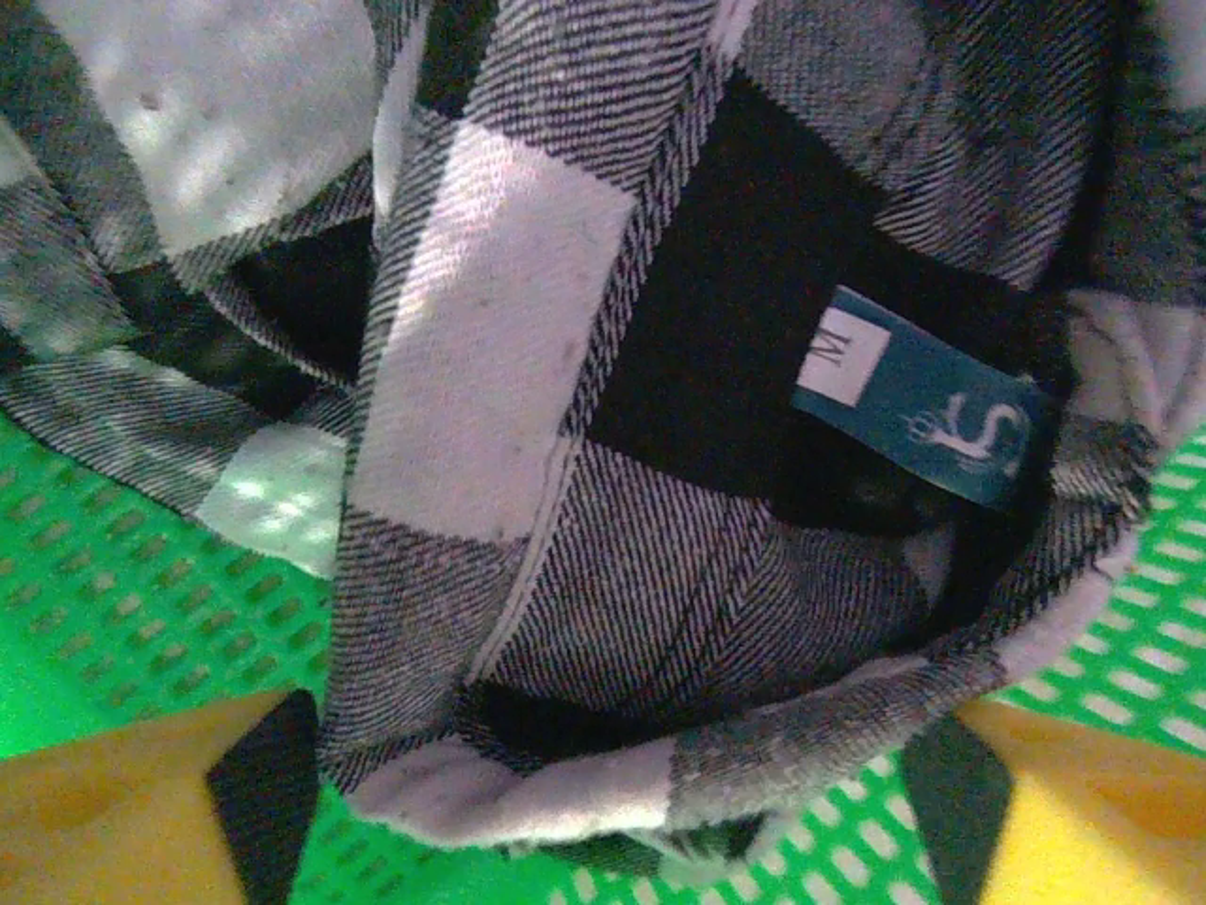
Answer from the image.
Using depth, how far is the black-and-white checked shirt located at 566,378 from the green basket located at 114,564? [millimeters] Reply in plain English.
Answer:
Measured point to point, the black-and-white checked shirt located at 566,378 and the green basket located at 114,564 are 122 mm apart.
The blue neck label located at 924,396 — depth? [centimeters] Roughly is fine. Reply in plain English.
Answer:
The blue neck label located at 924,396 appears at a camera distance of 9 cm.
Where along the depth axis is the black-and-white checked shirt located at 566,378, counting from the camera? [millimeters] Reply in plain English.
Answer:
The distance between the lens and the black-and-white checked shirt located at 566,378 is 73 mm.
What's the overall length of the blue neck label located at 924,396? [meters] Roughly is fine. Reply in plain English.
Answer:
Measured end to end, the blue neck label located at 924,396 is approximately 0.03 m.
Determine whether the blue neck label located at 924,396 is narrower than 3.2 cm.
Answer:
yes
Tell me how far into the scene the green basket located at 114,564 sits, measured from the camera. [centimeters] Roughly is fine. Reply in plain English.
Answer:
From the viewpoint of this photo, the green basket located at 114,564 is 15 cm away.
